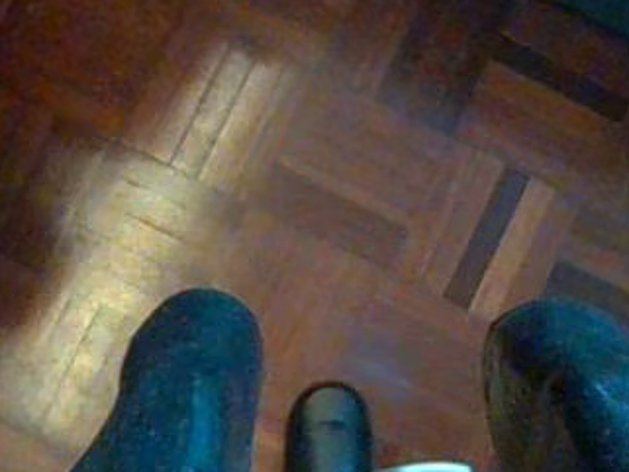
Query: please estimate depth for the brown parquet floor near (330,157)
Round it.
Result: 64 centimetres
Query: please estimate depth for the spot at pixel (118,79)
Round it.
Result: 63 centimetres
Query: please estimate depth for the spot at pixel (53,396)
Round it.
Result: 61 centimetres
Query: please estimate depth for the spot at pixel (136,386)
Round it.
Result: 8 centimetres
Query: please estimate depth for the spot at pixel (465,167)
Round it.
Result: 64 centimetres
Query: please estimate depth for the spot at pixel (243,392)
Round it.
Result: 8 centimetres
